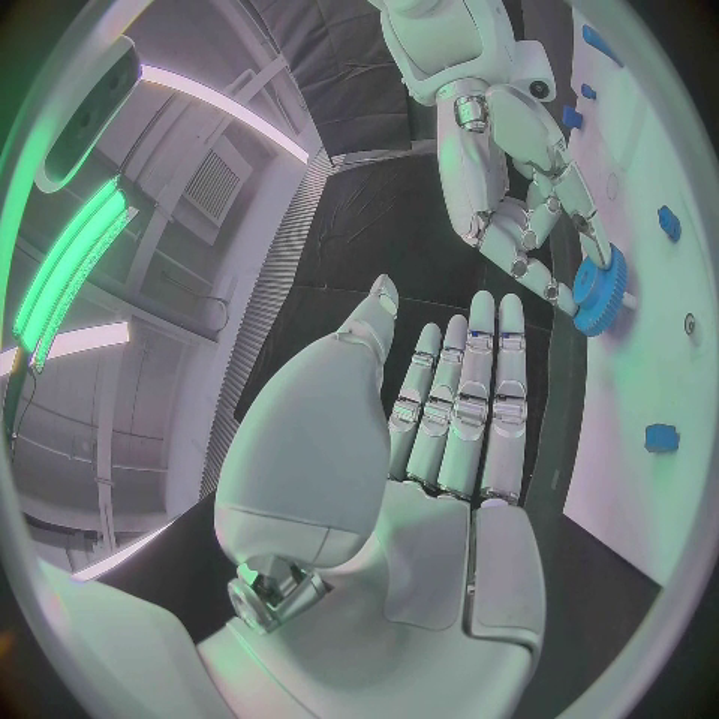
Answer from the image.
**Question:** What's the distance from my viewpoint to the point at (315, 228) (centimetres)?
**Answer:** roughly 115.7 centimeters

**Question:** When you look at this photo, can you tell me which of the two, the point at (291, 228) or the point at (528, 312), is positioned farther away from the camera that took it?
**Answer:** the point at (291, 228)

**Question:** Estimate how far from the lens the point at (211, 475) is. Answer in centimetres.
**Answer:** roughly 113.9 centimeters

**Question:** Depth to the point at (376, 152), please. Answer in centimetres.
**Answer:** roughly 109.3 centimeters

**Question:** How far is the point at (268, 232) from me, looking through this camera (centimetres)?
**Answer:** roughly 148.2 centimeters

